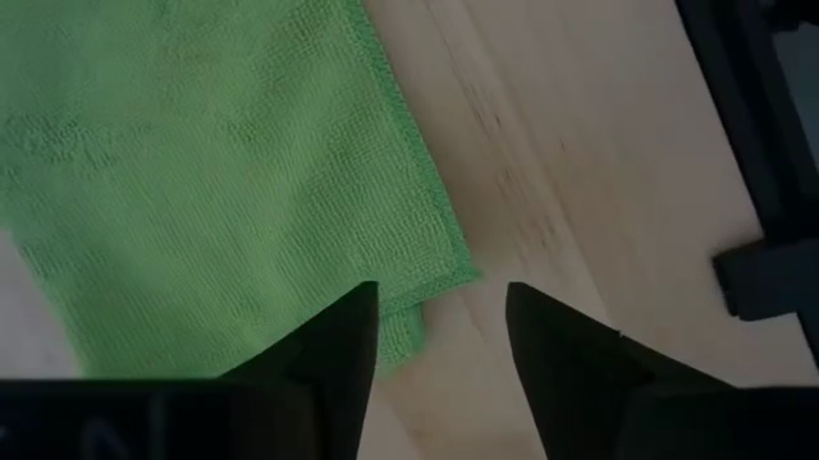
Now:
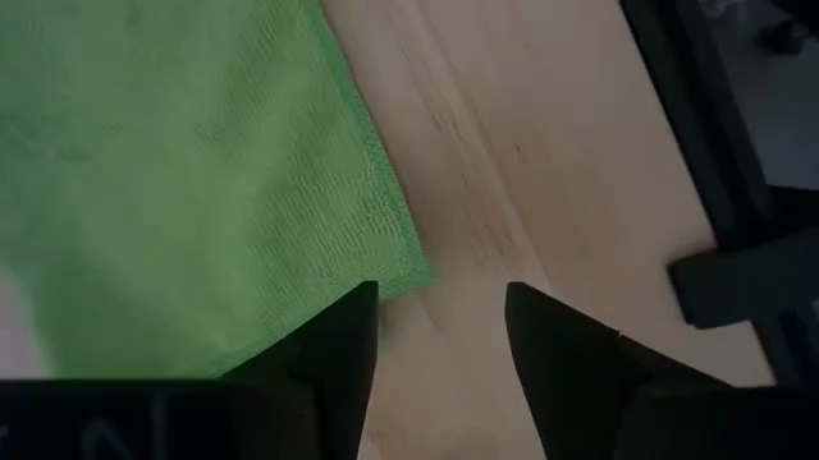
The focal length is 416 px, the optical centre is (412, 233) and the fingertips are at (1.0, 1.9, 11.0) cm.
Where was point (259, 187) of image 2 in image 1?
[296, 186]
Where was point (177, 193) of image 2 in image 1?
[211, 194]
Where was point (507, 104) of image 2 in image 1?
[552, 98]
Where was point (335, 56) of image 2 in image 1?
[376, 52]
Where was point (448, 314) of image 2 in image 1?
[490, 313]
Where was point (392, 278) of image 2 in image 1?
[437, 277]
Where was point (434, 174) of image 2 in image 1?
[477, 170]
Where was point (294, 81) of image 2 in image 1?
[333, 78]
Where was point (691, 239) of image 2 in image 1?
[737, 232]
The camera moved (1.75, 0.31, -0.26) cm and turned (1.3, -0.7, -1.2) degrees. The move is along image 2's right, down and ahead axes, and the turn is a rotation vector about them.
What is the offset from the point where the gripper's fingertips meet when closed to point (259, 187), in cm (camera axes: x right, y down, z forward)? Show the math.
Same point in image 1: (296, 186)
Lens distortion: small
Without the rotation = (296, 186) rotated by (-1.3, 0.7, 1.2) degrees = (303, 193)
Disparity in x = 303 − 259 = 44 px
Pixels from centre = 303 − 412 = -109 px
Depth = (focal length × move right − pixels from centre × move ahead) / disparity = (416 × 1.75 − (-109) × (-0.26)) / 44 = (728 − 28.34) / 44 = 699.66 / 44 = 15.9 cm
Right of the camera = (x − centre x) × depth / focal length = (259 − 412) × 15.9 / 416 = -5.8 cm
Down from the camera = (y − centre y) × depth / focal length = (187 − 233) × 15.9 / 416 = -1.8 cm
From the fingertips = (right, down, depth) − fingertips = (-5.8, -1.8, 15.9) − (1.0, 1.9, 11.0) = (-6.8, -3.7, 4.9) cm
Between the fingers? no
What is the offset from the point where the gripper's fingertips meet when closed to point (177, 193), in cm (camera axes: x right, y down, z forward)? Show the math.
Same point in image 1: (211, 194)
Lens distortion: small
Without the rotation = (211, 194) rotated by (-1.3, 0.7, 1.2) degrees = (218, 200)
Disparity in x = 218 − 177 = 41 px
Pixels from centre = 218 − 412 = -194 px
Depth = (focal length × move right − pixels from centre × move ahead) / disparity = (416 × 1.75 − (-194) × (-0.26)) / 41 = (728 − 50.44) / 41 = 677.56 / 41 = 16.5 cm
Right of the camera = (x − centre x) × depth / focal length = (177 − 412) × 16.5 / 416 = -9.3 cm
Down from the camera = (y − centre y) × depth / focal length = (193 − 233) × 16.5 / 416 = -1.6 cm
From the fingertips = (right, down, depth) − fingertips = (-9.3, -1.6, 16.5) − (1.0, 1.9, 11.0) = (-10.3, -3.5, 5.5) cm
Between the fingers? no
